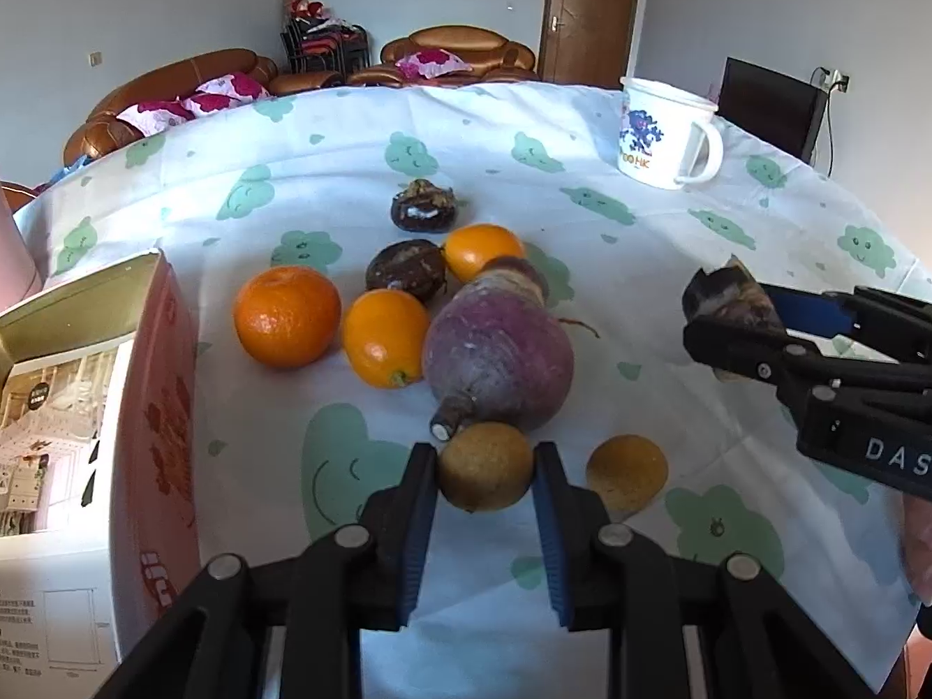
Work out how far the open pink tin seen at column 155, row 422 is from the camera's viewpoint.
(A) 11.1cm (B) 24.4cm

(A) 11.1cm

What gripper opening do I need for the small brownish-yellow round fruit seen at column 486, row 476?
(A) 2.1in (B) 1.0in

(B) 1.0in

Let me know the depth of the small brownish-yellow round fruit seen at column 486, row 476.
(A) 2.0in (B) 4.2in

(B) 4.2in

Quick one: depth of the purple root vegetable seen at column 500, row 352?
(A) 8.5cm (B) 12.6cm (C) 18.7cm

(B) 12.6cm

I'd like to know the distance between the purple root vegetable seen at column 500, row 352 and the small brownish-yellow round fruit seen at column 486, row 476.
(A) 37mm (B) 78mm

(A) 37mm

